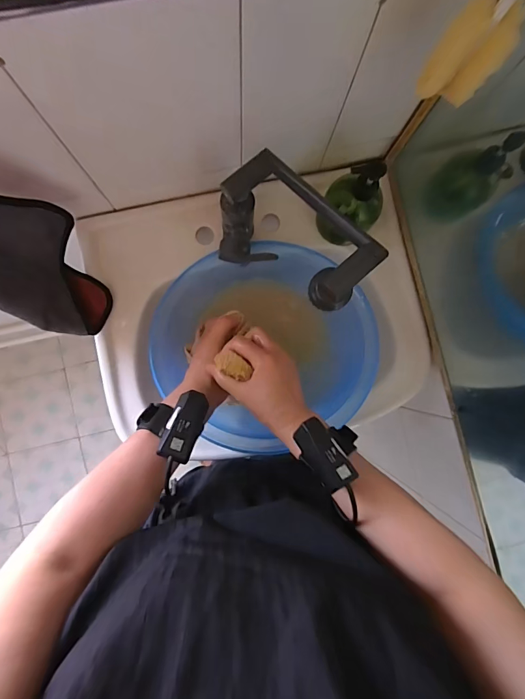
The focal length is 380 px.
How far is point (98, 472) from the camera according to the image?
0.362 m

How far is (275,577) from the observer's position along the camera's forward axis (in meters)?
0.266

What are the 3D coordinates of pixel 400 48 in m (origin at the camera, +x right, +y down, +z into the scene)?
(0.137, -0.300, 0.380)

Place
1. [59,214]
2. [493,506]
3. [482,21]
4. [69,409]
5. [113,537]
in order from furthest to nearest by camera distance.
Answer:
[493,506], [69,409], [59,214], [113,537], [482,21]

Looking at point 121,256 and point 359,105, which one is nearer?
point 359,105

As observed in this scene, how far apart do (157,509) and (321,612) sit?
0.294 m

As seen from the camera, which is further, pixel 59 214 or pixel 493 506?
pixel 493 506

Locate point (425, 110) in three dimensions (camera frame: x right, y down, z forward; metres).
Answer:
(0.208, -0.304, 0.487)

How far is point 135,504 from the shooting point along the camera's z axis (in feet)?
1.197

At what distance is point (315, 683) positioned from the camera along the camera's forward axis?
0.187 m

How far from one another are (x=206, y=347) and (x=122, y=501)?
0.193 metres

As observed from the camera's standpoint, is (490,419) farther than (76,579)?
Yes

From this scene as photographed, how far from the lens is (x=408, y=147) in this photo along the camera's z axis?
0.562 meters

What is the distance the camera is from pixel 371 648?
0.707 feet

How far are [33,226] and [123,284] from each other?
0.159 meters

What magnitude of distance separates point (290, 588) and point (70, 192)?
551 mm

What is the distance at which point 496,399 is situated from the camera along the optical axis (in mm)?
502

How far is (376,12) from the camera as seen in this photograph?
0.342m

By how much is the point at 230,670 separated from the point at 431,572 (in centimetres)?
19.6

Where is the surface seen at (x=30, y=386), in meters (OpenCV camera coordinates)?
(-0.815, 0.132, 1.345)

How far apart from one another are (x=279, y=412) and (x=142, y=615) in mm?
235

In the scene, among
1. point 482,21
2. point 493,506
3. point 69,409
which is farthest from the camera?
point 493,506

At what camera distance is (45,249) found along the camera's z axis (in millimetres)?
492
